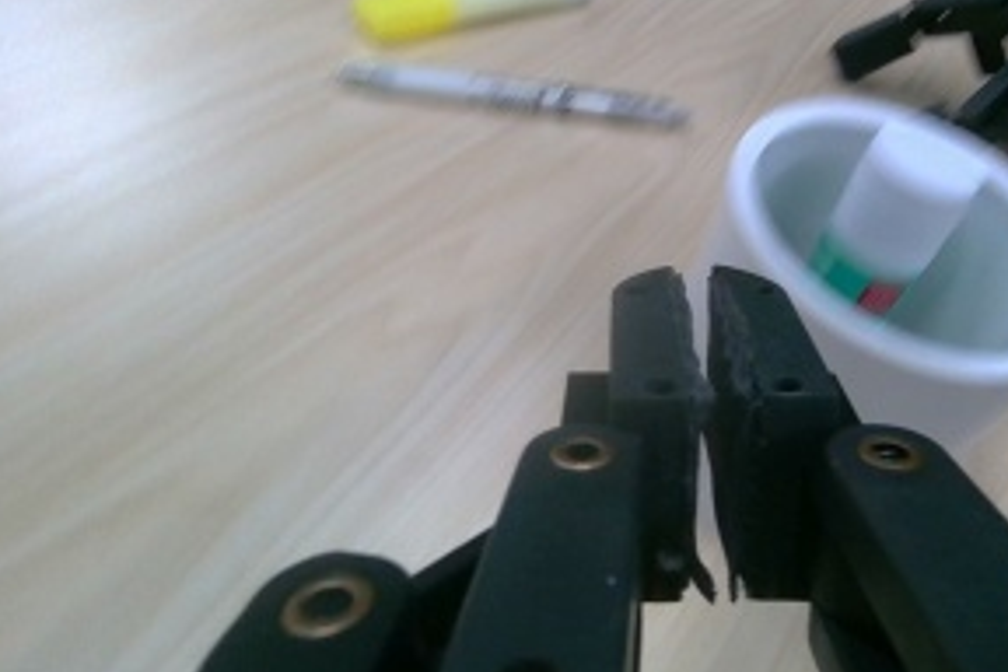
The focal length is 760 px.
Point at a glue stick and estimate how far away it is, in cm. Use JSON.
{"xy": [915, 180], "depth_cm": 16.4}
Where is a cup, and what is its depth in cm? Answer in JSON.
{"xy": [988, 327], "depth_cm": 18.9}
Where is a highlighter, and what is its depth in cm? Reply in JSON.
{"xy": [404, 12], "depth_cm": 32.5}
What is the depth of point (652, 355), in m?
0.09
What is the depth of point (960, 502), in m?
0.06
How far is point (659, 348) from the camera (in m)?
0.09
